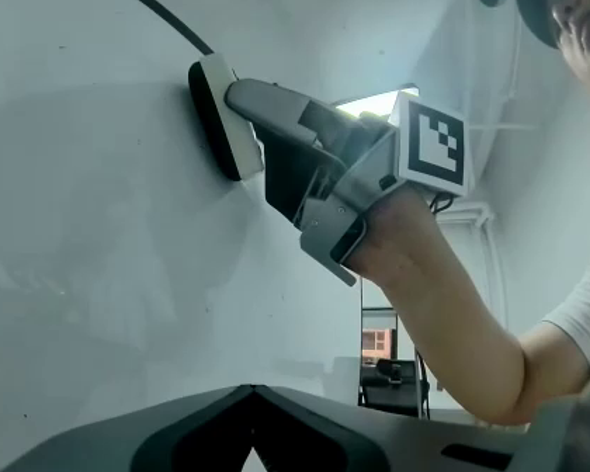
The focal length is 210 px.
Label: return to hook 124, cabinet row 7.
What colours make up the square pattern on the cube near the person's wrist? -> The pattern on the cube is black and white.
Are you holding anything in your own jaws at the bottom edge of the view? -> No, the jaws at the bottom edge look empty.
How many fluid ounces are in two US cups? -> 16 fluid ounces
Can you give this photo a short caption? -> Wiping a board with a wrist-mounted gripper
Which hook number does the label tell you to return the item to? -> The label says to return it to hook 124.
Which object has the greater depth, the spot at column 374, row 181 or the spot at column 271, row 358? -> spot at column 271, row 358
